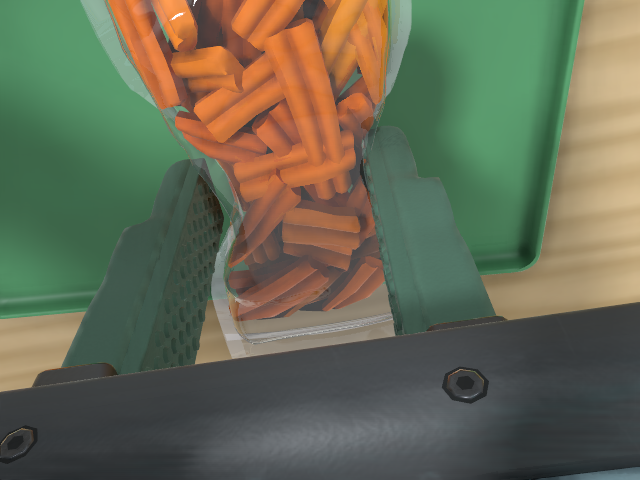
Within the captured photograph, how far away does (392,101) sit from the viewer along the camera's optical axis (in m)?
0.23

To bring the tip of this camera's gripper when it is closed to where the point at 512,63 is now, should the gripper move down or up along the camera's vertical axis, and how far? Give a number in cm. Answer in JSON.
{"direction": "up", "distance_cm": 5.3}

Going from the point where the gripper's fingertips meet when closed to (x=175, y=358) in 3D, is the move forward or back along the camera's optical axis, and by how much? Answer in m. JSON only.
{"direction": "back", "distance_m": 0.047}

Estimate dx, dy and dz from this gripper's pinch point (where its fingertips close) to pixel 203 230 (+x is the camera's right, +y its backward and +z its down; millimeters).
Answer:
(-20, 16, 15)

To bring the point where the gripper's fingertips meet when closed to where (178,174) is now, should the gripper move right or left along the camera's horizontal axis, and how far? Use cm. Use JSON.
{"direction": "left", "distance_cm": 2.7}

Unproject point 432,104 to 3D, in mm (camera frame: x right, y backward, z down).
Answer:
(47, -233, -56)

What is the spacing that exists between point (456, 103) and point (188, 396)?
0.649 ft

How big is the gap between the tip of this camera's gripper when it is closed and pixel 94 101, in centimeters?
12.0

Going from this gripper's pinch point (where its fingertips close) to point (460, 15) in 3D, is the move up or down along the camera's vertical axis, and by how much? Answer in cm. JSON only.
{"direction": "up", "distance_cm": 6.8}

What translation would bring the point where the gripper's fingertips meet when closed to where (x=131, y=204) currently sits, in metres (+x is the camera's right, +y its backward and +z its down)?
(-0.078, -0.106, 0.001)

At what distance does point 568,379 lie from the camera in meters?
0.06

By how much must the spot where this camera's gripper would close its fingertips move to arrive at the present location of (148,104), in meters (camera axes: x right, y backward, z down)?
(-0.062, -0.078, -0.038)

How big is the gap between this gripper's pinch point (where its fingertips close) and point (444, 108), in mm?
109

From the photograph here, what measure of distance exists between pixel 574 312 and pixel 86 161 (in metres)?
0.23

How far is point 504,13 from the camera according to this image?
0.21 meters

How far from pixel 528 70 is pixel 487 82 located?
0.054 ft

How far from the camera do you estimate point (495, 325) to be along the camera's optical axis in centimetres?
6.5

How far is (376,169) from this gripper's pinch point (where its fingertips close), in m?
0.03

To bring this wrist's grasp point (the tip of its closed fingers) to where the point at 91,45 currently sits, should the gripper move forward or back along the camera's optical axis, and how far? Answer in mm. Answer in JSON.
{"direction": "forward", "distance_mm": 63}

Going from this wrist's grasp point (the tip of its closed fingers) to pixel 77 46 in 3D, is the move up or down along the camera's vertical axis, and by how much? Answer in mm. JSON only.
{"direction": "up", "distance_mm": 57}
